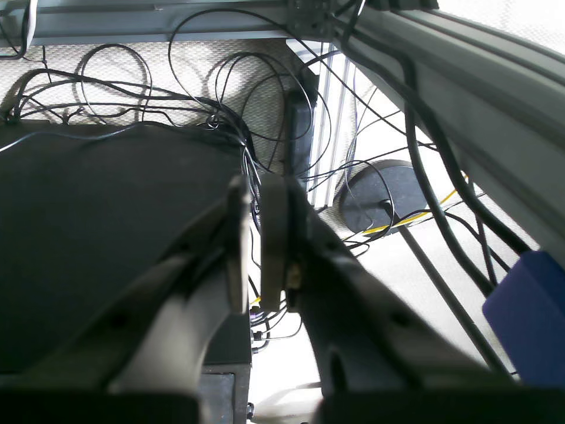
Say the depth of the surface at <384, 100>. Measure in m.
Close to 0.638 m.
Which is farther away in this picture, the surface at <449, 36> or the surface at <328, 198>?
The more distant is the surface at <328, 198>.
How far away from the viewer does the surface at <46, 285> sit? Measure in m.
0.293 m.
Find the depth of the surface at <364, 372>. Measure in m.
Its depth is about 0.066 m.
